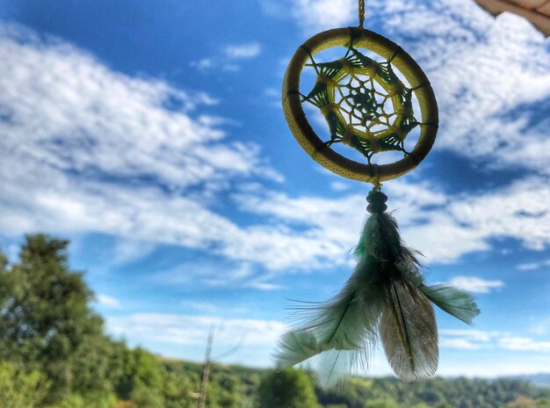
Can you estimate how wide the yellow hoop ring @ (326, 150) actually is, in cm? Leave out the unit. 8.0
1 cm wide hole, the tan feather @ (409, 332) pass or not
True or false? False
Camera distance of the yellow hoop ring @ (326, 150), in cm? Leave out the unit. 34.1
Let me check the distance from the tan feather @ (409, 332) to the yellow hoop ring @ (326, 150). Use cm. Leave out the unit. 10.5
